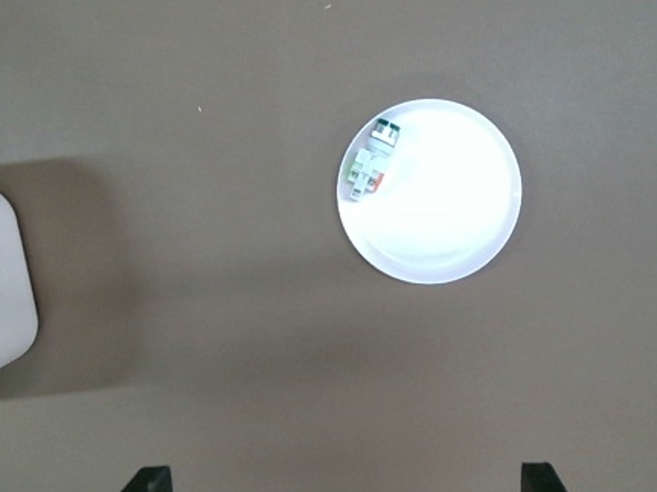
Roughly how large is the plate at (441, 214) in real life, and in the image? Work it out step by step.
Real size: about 18.5 cm
Edge pixels: (429, 99), (429, 284)
Apparent size = 284 - 99 = 185 px
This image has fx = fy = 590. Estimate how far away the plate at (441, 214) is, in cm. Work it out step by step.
Depth = focal length * real size / apparent size = 590 * 18.5 / 185 = 59.0 cm
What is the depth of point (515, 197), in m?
0.59
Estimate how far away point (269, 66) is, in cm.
59.9
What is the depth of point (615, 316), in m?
0.61
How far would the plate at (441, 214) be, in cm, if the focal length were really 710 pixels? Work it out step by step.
Depth = focal length * real size / apparent size = 710 * 18.5 / 185 = 71.0 cm
